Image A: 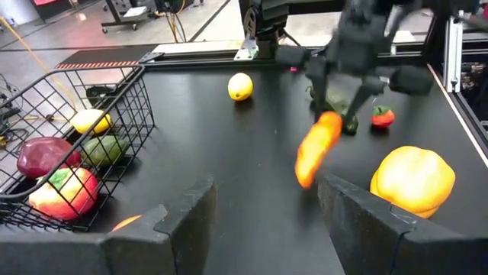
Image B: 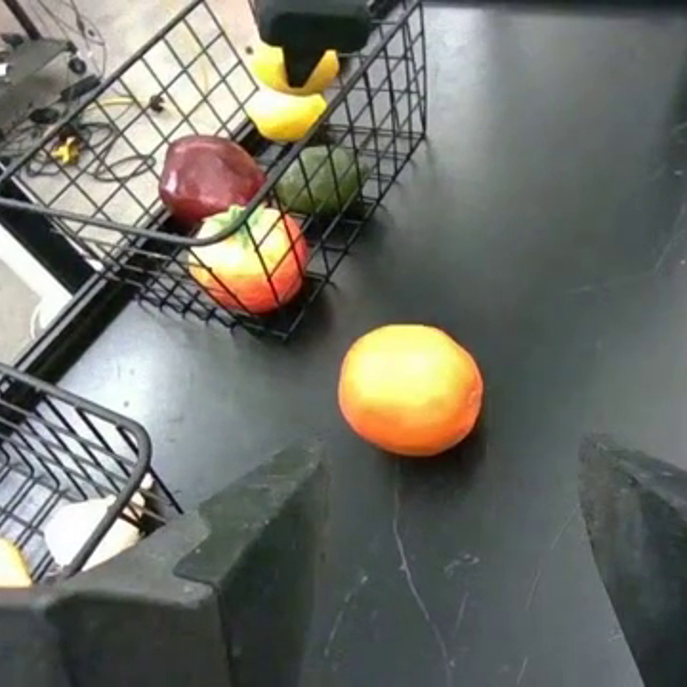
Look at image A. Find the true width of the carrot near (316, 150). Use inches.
1.2 in.
